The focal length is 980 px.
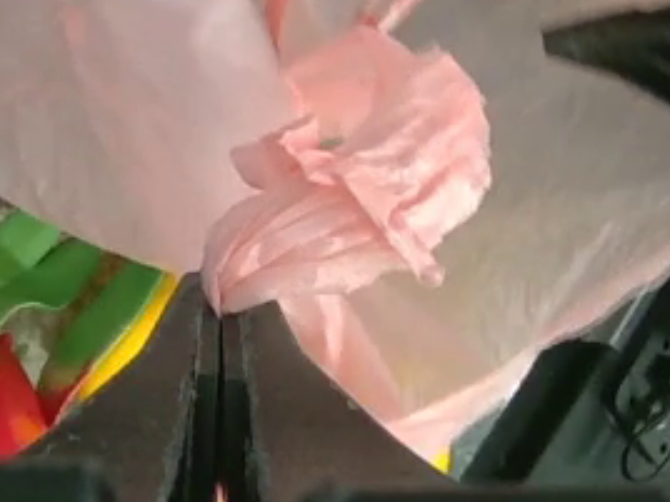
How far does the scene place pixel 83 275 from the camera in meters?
0.321

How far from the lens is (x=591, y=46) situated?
337 mm

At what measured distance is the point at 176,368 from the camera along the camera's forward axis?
0.104 meters

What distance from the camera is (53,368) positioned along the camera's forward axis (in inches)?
11.97

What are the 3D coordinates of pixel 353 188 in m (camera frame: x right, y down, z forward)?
(0.002, -0.009, 0.133)

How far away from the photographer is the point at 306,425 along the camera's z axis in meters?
0.091

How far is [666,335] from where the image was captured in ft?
1.845

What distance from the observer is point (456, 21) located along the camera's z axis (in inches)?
17.57

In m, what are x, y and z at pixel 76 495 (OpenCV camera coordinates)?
(-0.009, 0.009, 0.035)

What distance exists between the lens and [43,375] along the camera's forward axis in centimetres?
30.3

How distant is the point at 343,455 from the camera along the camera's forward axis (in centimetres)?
8.4

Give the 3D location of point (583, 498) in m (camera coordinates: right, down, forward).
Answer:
(0.008, 0.008, 0.035)
